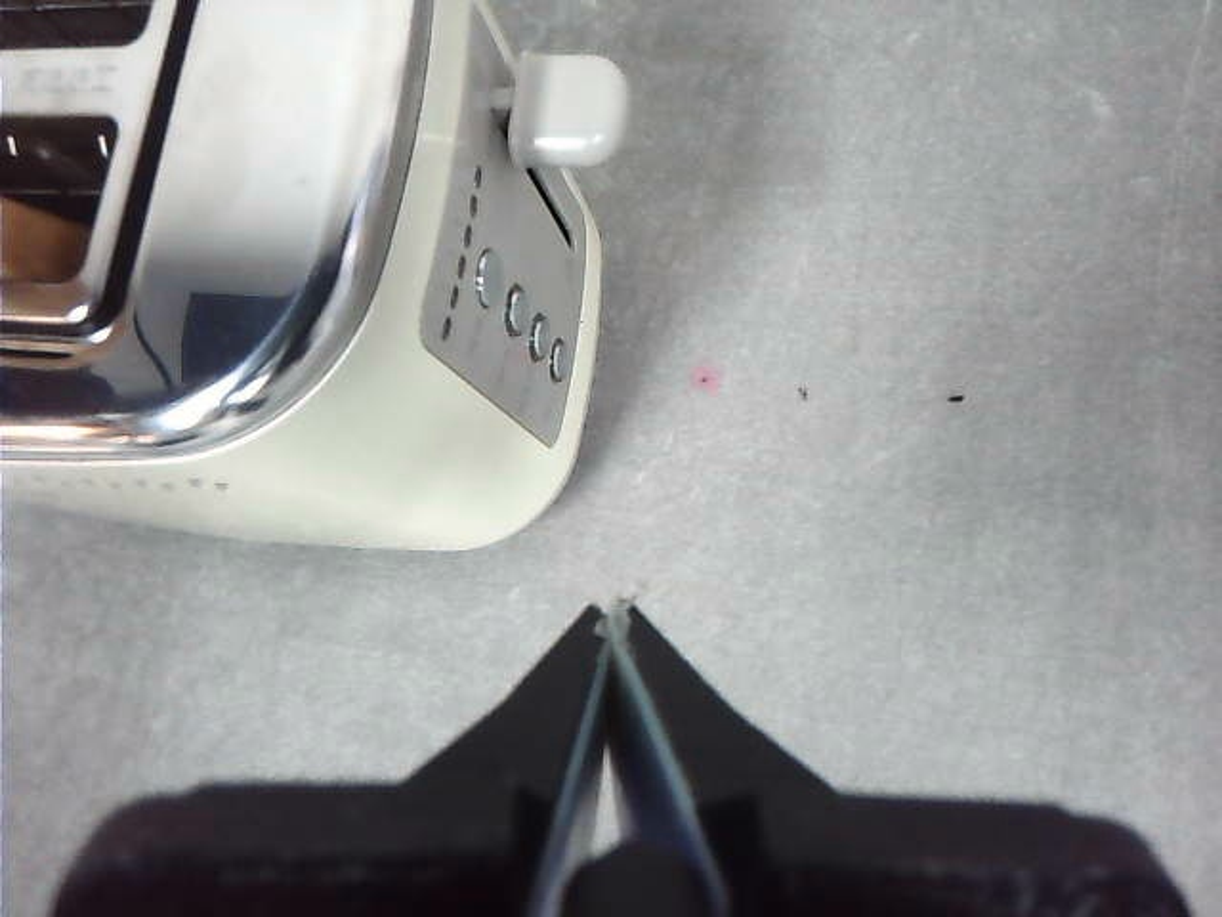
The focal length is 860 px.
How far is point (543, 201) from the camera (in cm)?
24.8
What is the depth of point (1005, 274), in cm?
31.6
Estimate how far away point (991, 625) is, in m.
0.292
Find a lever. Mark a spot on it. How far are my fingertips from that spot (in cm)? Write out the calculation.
Where the fingertips would meet: pixel (625, 621), depth: about 13.4 cm
Lever: pixel (569, 107), depth: about 21.2 cm
Forward = object depth - fingertip depth = 21.2 - 13.4 = 7.8 cm
Right of the fingertips: about -1.4 cm
Down from the fingertips: about -11.1 cm
Distance = sqrt(forward^2 + right^2 + down^2) = sqrt(7.8^2 + (-1.4)^2 + (-11.1)^2) = 13.6 cm
